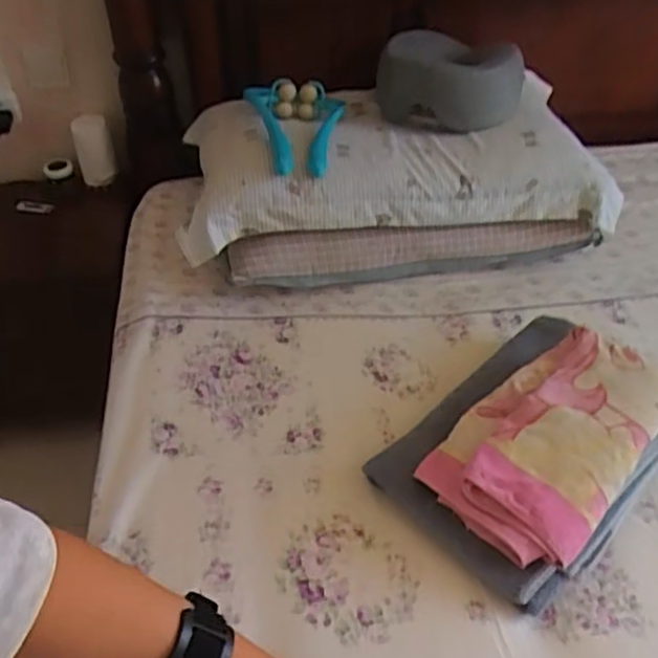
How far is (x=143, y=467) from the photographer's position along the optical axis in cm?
99.1

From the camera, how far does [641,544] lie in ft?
2.885

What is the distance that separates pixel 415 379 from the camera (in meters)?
1.093

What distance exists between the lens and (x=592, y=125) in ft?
4.924

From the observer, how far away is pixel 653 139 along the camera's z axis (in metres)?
1.531

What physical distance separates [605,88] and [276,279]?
2.638 feet

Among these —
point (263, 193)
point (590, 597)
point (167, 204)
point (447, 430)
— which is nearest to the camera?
point (590, 597)

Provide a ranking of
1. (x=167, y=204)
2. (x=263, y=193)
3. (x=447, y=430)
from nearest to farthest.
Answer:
(x=447, y=430) < (x=263, y=193) < (x=167, y=204)

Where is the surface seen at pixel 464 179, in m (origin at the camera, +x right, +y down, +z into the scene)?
(0.219, -0.241, 1.133)

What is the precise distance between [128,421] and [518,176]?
71.5cm

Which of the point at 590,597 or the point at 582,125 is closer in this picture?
the point at 590,597

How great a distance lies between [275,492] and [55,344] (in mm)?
783

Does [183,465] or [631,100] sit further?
[631,100]

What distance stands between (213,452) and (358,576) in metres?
0.284

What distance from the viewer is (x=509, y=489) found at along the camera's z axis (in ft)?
2.676

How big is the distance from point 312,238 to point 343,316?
5.63 inches

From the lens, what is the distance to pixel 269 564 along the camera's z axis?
0.866 m

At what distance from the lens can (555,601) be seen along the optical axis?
81.5 cm

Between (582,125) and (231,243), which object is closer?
(231,243)

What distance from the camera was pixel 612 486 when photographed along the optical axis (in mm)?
820

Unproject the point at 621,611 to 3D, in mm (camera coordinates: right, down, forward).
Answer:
(340, 328, 816)

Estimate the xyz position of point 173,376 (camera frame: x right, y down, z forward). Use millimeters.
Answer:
(-241, 74, 1089)

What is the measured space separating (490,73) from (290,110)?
13.67 inches
